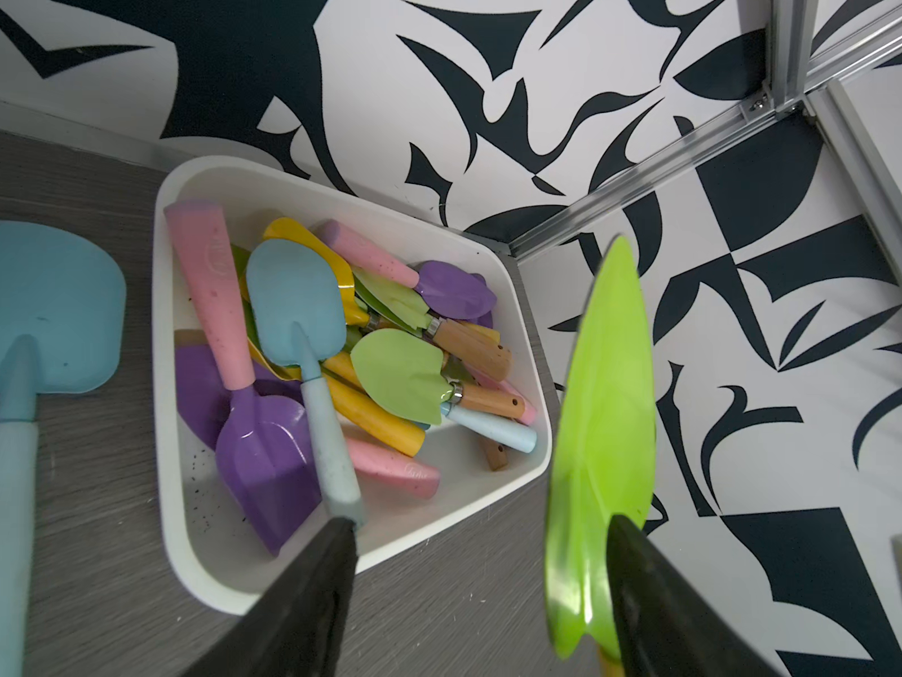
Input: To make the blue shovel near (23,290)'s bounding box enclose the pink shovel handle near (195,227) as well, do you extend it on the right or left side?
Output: right
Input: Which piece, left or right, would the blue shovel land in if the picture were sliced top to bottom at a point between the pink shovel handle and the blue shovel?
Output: left
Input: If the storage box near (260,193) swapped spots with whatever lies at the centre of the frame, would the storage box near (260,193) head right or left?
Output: right
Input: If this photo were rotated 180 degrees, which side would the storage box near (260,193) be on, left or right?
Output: right
